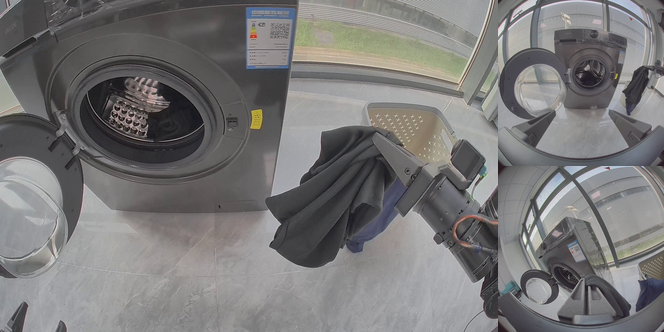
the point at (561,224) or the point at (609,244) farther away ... the point at (609,244)
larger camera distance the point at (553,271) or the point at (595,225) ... the point at (595,225)
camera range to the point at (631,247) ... 0.780 m
